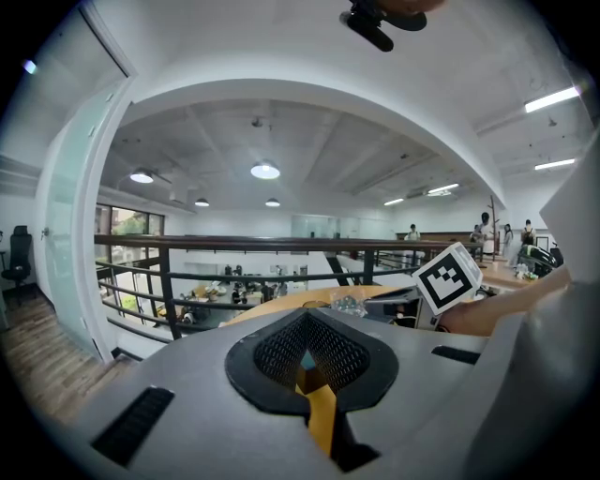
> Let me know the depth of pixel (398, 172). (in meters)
3.91 m
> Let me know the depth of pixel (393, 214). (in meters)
6.45 m
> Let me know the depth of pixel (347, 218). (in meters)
6.11 m
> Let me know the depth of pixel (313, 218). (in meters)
5.89 m
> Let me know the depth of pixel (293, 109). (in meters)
2.17 m
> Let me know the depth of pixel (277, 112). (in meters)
2.23 m
